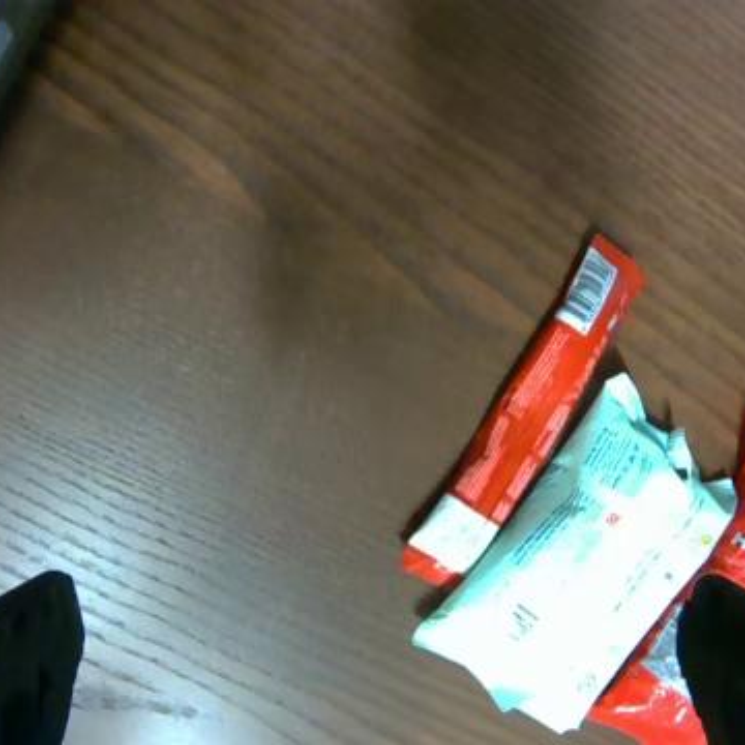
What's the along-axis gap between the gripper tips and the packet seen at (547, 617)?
121 millimetres

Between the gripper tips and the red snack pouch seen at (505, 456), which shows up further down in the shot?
The gripper tips

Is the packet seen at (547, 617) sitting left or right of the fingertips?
Right

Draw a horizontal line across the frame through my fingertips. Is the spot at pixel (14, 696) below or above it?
Below

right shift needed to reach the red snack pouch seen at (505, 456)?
Yes

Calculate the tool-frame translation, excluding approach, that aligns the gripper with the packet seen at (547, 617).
67 millimetres right, then 127 millimetres down

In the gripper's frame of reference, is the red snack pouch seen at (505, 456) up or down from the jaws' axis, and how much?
75 millimetres down

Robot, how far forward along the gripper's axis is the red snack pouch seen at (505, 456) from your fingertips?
156 millimetres

